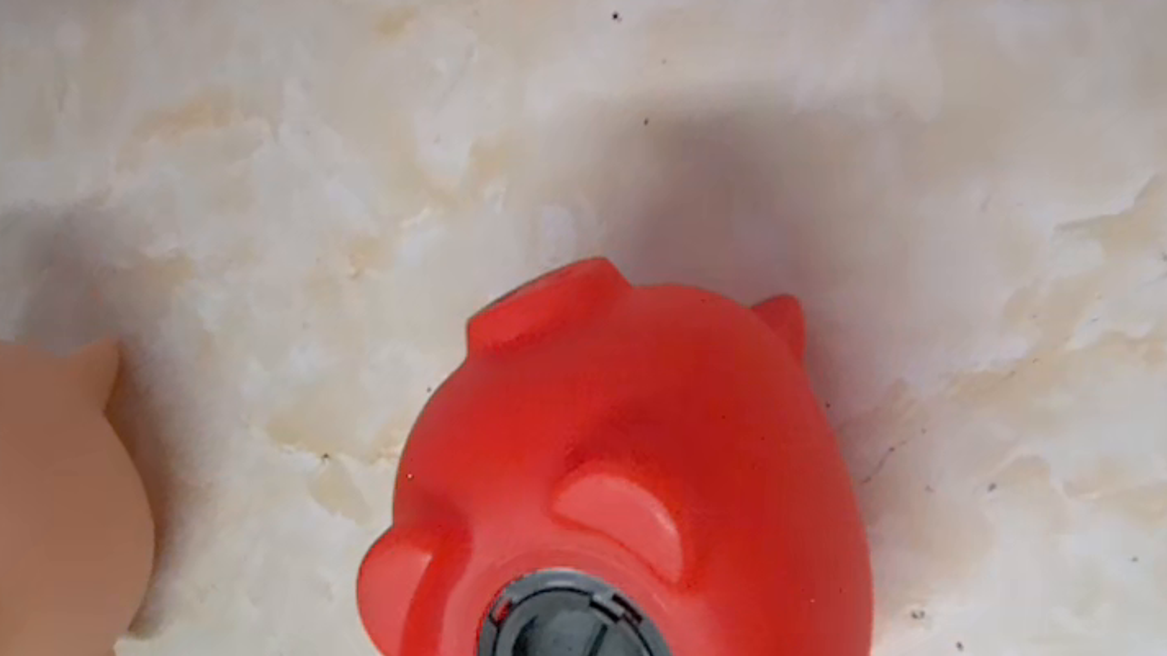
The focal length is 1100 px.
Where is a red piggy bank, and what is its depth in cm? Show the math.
Position in the image: (621, 557)
Opposite edges: (383, 653), (858, 511)
Size in pixels = sqrt((858 - 383)**2 + (653 - 511)**2) = 496 px
Real size ~ 10.1 cm
Depth = focal length * real size / size in pixels = 1100 * 10.1 / 496 = 22.4 cm
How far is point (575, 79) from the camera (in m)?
0.335
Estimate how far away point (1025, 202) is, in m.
0.280
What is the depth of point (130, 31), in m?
0.414
